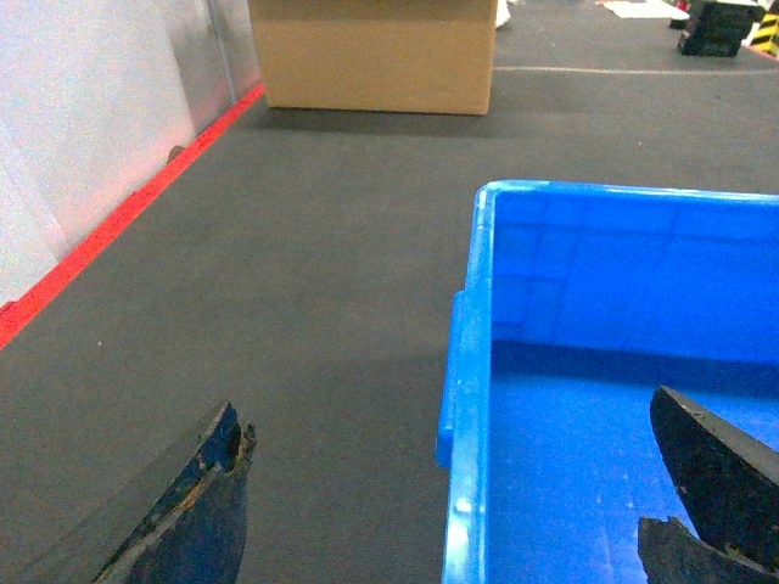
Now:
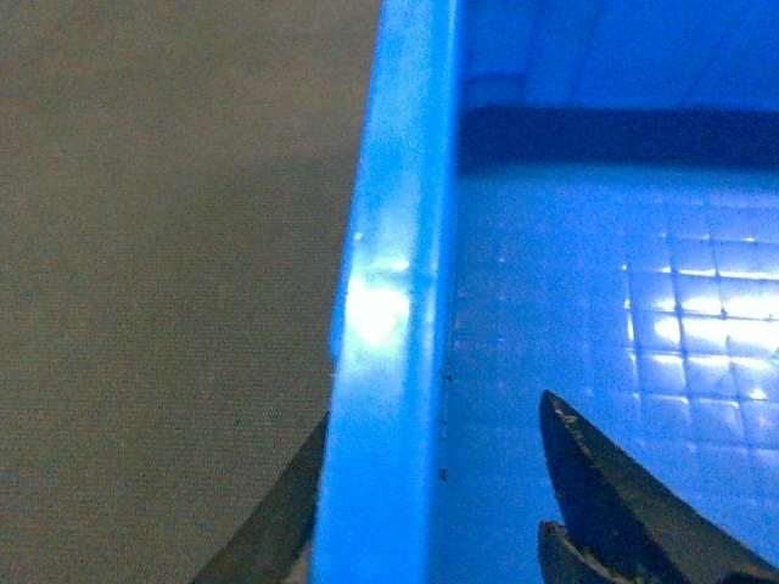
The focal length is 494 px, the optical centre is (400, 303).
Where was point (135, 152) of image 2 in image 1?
[264, 349]
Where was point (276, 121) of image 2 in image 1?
[359, 337]
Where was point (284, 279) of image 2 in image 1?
[362, 439]
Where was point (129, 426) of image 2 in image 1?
[251, 530]
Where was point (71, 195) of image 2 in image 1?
[219, 373]
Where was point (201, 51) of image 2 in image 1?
[310, 289]
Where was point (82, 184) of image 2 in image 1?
[227, 366]
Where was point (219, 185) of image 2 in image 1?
[320, 375]
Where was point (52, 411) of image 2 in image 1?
hidden
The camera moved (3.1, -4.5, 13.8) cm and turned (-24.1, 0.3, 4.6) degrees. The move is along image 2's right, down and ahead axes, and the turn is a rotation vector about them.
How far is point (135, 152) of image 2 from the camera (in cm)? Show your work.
In image 1: (264, 349)
Lens distortion: small
Without the rotation = (264, 349) rotated by (24.1, -0.3, -4.6) degrees = (250, 147)
Disparity in x = 250 - 135 = 115 px
Pixels from centre = 250 - 400 = -150 px
Depth = (focal length * move right - pixels from centre * move ahead) / disparity = (494 * 3.1 - (-150) * 13.8) / 115 = (1531.4 - (-2070)) / 115 = 3601.4 / 115 = 31.3 cm
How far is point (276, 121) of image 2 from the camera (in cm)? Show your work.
In image 1: (359, 337)
Lens distortion: small
Without the rotation = (359, 337) rotated by (24.1, -0.3, -4.6) degrees = (348, 125)
Disparity in x = 348 - 276 = 72 px
Pixels from centre = 348 - 400 = -52 px
Depth = (focal length * move right - pixels from centre * move ahead) / disparity = (494 * 3.1 - (-52) * 13.8) / 72 = (1531.4 - (-717.6)) / 72 = 2249 / 72 = 31.2 cm
